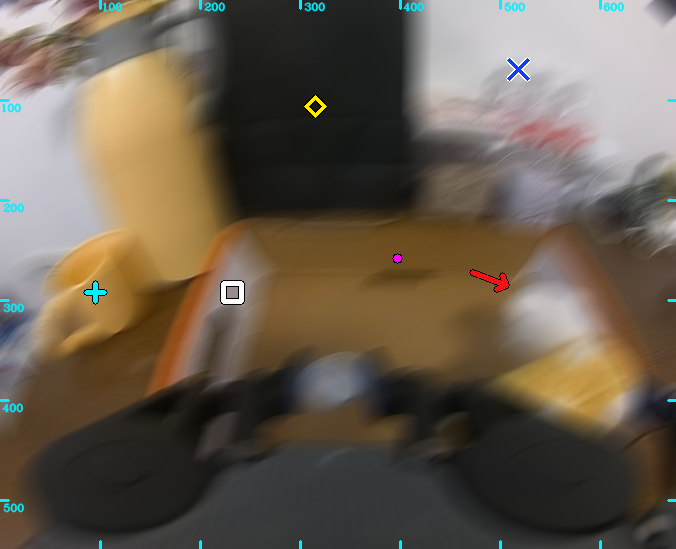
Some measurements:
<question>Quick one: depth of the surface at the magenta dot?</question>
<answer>About 30.3 cm</answer>
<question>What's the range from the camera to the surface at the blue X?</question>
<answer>About 32.2 cm</answer>
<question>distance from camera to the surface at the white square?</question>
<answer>About 26.1 cm</answer>
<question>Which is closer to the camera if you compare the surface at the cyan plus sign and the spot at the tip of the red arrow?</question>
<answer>The surface at the cyan plus sign</answer>
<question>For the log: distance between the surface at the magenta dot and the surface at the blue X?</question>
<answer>About 34.9 cm</answer>
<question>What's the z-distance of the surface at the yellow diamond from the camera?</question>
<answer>About 33.3 cm</answer>
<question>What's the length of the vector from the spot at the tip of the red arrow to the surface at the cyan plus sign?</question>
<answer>About 42.2 cm</answer>
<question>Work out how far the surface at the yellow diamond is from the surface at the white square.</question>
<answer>About 23.7 cm</answer>
